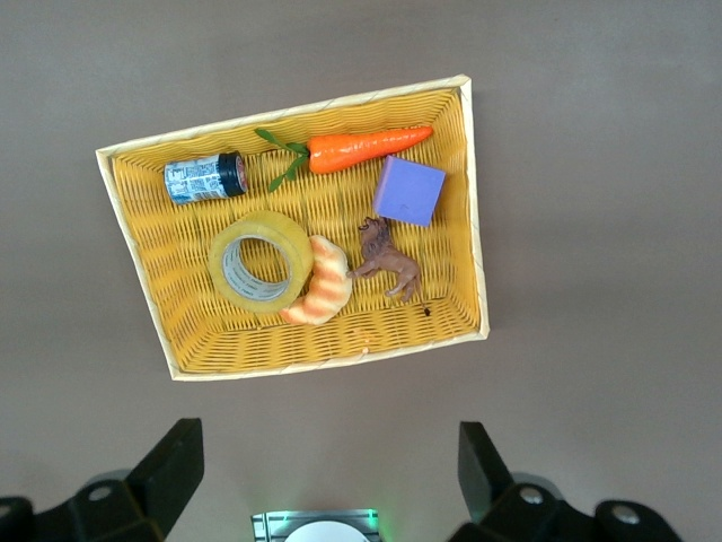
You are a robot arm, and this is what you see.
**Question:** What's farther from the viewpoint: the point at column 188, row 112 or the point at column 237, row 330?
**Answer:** The point at column 237, row 330

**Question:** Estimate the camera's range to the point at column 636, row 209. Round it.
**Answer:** 54 cm

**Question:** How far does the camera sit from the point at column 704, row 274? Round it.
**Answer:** 56 cm

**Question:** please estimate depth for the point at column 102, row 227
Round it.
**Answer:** 53 cm

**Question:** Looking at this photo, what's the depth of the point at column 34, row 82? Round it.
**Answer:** 49 cm

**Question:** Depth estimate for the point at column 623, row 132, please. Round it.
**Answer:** 51 cm

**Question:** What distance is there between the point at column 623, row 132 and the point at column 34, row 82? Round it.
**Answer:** 68 cm

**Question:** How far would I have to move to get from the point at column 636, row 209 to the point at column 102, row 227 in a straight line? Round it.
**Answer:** 66 cm

